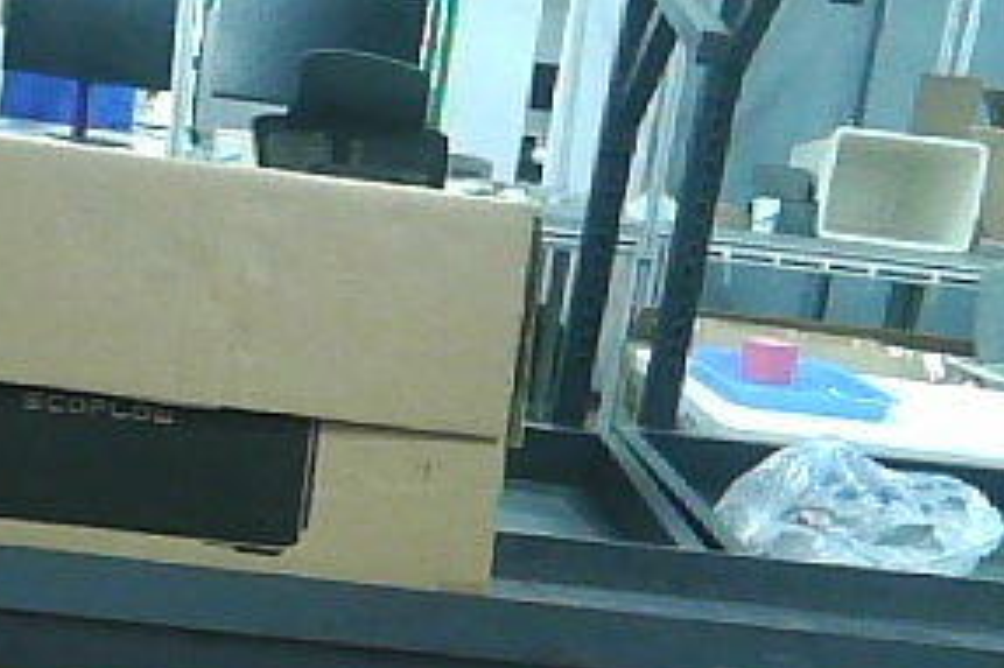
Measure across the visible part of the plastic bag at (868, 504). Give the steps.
True span ≈ 26.2 cm
Edges: (724, 491), (1003, 517)
Span in the image = √((1003 - 724)² + (517 - 491)²) = 280 px
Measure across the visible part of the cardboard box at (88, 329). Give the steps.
True span ≈ 21.0 cm
Edges: (65, 546), (108, 153)
Span in the image = √((108 - 65)² + (546 - 153)²) = 395 px
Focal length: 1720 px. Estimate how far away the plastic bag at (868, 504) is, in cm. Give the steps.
Depth = focal length · true span / span in the image = 1720 · 26.2 / 280 = 160.9 cm
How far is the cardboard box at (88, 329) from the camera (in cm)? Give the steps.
Depth = focal length · true span / span in the image = 1720 · 21.0 / 395 = 91.4 cm
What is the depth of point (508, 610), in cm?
94.4
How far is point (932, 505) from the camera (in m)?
1.64
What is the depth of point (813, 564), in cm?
117.5
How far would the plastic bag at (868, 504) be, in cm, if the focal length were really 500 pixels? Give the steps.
Depth = focal length · true span / span in the image = 500 · 26.2 / 280 = 46.8 cm
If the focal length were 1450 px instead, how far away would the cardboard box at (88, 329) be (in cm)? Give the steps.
Depth = focal length · true span / span in the image = 1450 · 21.0 / 395 = 77.1 cm
